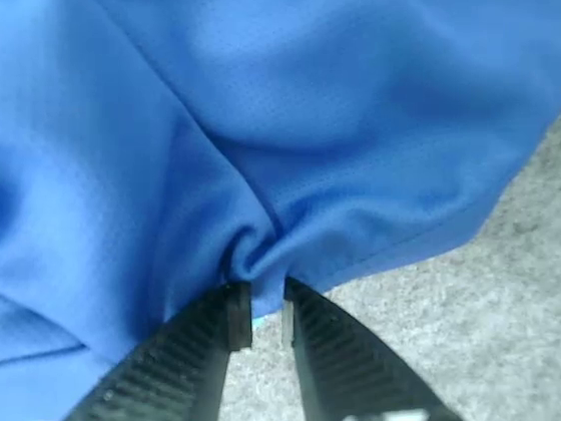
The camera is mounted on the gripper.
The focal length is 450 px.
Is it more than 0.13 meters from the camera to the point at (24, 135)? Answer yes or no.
no
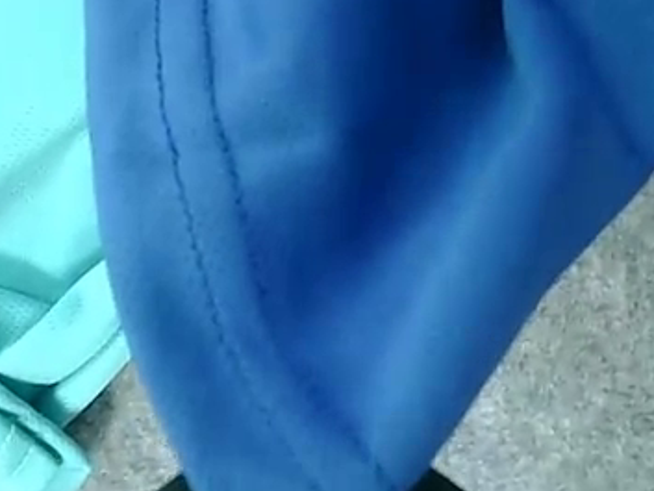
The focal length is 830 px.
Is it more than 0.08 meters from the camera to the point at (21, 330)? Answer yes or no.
yes
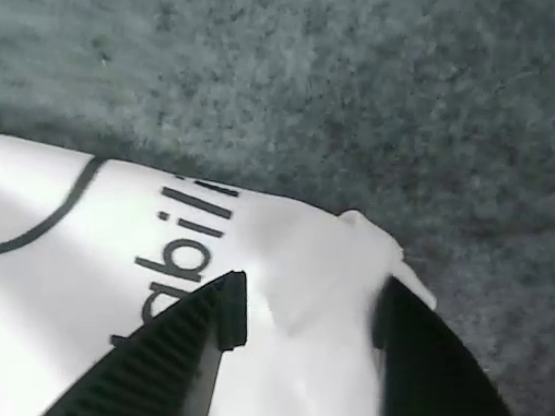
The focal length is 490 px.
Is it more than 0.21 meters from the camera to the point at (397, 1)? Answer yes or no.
no
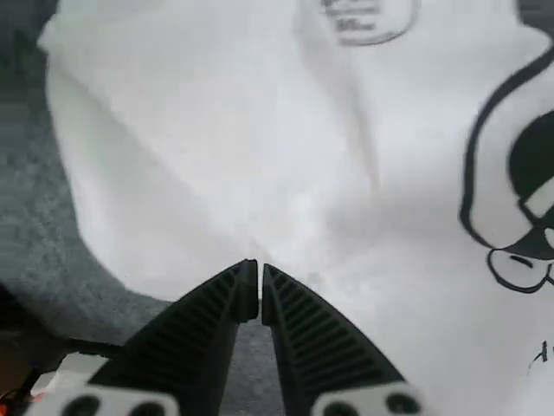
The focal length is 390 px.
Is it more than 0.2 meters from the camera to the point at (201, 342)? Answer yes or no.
no
